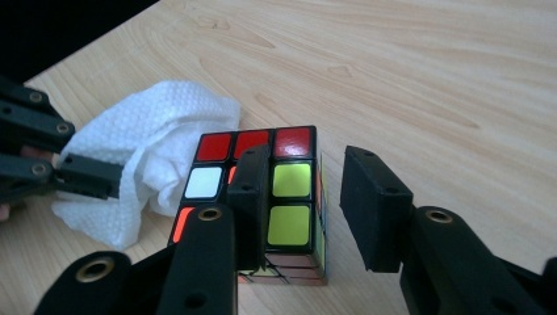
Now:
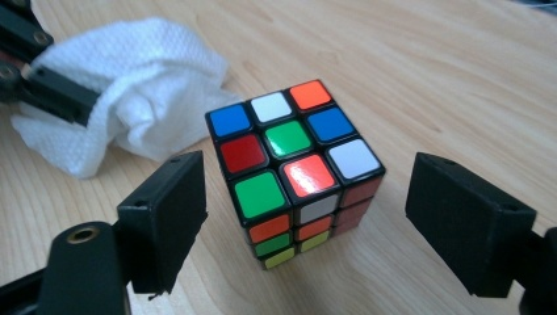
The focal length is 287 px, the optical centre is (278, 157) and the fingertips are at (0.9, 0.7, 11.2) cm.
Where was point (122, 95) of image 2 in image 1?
[142, 161]
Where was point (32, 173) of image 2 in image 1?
[79, 253]
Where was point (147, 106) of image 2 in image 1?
[170, 168]
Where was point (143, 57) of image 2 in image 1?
[158, 121]
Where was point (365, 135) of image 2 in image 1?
[397, 148]
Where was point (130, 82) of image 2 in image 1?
[146, 147]
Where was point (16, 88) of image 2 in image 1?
[50, 181]
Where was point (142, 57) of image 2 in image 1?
[157, 121]
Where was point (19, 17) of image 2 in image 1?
[40, 114]
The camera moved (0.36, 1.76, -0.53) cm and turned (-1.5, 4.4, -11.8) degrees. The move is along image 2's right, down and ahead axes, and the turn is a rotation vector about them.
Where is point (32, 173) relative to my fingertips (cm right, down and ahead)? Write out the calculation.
Match in image 1: (79, 253)
Lens distortion: small
Corrected for the turn = (79, 253) rotated by (1.5, -4.4, 11.8) degrees = (30, 203)
Parallax in y = 203 − 173 = 30 px
Pixels from centre = 203 − 157 = 46 px
Depth = (focal length × move down − pixels from centre × move ahead) ÷ parallax = (287 × 1.76 − 46 × (-0.53)) ÷ 30 = (505.12 − (-24.38)) ÷ 30 = 529.5 ÷ 30 = 17.6 cm
Right of the camera ≈ -15.3 cm
Down from the camera ≈ 1.0 cm
From the fingertips = (right, down, depth) − fingertips = (-15.3, 1.0, 17.6) − (0.9, 0.7, 11.2) = (-16.2, 0.3, 6.4) cm
Would the fingertips close on that exact spot? no
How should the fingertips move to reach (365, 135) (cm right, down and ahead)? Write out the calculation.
Match in image 1: (397, 148)
Lens distortion: small
Corrected for the turn = (397, 148) rotated by (1.5, -4.4, 11.8) degrees = (372, 163)
Parallax in y = 163 − 135 = 28 px
Pixels from centre = 163 − 157 = 6 px
Depth = (focal length × move down − pixels from centre × move ahead) ÷ parallax = (287 × 1.76 − 6 × (-0.53)) ÷ 28 = (505.12 − (-3.18)) ÷ 28 = 508.3 ÷ 28 = 18.2 cm
Right of the camera = (x − centre x) × depth ÷ focal length = (365 − 278) × 18.2 ÷ 287 = 5.5 cm
Down from the camera = (y − centre y) × depth ÷ focal length = (135 − 157) × 18.2 ÷ 287 = -1.4 cm
From the fingertips = (right, down, depth) − fingertips = (5.5, -1.4, 18.2) − (0.9, 0.7, 11.2) = (4.6, -2.1, 7.0) cm
Would the fingertips close on that exact spot? no
